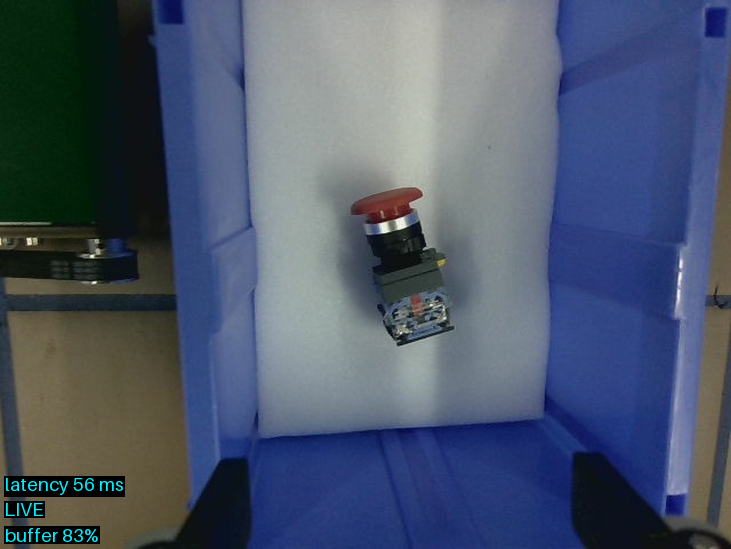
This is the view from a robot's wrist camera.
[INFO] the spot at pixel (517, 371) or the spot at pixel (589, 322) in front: The spot at pixel (589, 322).
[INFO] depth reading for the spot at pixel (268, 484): 0.270m.
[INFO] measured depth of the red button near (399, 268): 0.277m.
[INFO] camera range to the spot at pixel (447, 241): 0.306m.
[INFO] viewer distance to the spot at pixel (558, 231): 0.300m.
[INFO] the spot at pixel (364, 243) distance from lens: 0.300m.
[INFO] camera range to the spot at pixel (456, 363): 0.316m.
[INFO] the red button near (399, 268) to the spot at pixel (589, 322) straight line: 0.102m.
